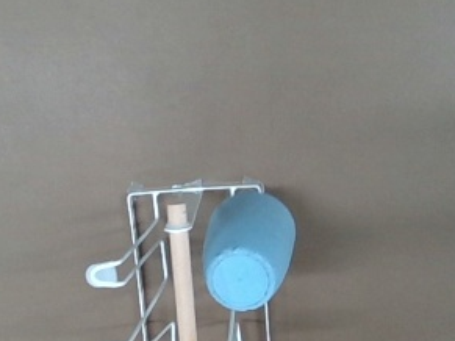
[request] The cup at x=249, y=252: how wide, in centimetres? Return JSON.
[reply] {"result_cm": 7.2}
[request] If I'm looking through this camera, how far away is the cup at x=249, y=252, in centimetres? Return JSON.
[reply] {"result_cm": 44.9}
